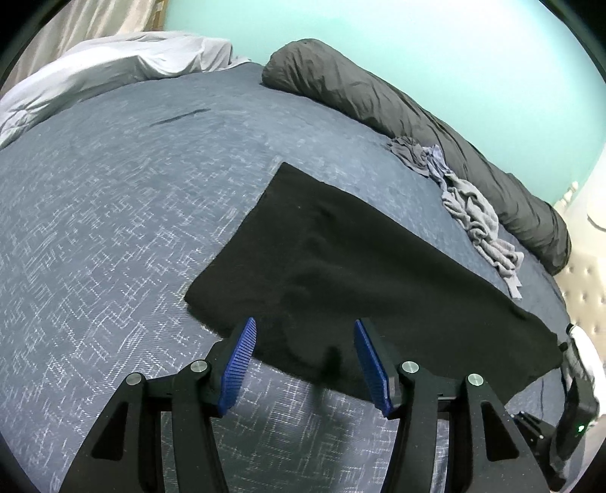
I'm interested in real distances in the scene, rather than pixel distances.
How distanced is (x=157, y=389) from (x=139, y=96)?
64.7 cm

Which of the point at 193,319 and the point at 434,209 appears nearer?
the point at 193,319

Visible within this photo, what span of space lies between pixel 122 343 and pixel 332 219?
20.1cm

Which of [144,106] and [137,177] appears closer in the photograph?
[137,177]

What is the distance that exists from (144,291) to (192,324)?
4.7 centimetres

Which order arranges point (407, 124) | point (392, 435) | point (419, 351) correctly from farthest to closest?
point (407, 124)
point (419, 351)
point (392, 435)

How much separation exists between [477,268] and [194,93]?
814mm

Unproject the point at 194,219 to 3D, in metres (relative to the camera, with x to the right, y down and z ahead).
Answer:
(-0.108, -0.039, 0.209)

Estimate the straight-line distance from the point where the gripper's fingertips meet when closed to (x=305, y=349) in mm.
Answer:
50

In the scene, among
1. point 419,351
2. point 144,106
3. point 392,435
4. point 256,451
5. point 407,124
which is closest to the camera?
point 256,451

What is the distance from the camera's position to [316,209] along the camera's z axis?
210 millimetres

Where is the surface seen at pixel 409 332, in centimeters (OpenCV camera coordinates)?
(10.3, 7.1, 20.5)

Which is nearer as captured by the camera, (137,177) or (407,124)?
(137,177)

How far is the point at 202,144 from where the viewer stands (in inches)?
11.95

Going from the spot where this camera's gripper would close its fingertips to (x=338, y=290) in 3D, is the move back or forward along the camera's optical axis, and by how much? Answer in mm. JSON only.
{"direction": "forward", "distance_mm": 59}

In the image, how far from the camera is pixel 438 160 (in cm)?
67.7

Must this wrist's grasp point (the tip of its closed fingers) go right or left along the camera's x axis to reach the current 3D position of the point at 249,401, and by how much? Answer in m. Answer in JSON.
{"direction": "left", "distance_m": 0.038}

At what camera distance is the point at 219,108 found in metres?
0.429

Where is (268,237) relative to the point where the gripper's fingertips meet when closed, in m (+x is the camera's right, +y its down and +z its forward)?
(-0.027, -0.051, 0.046)

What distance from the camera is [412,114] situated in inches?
26.92

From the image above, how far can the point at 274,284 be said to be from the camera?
16.3 centimetres

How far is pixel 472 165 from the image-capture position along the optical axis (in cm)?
71.1

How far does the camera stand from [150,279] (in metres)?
0.156

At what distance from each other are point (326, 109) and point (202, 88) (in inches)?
16.56

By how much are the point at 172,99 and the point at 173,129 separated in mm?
208

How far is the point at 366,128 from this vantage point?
0.700 meters

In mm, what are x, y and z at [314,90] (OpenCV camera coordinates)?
(38, -597, 670)
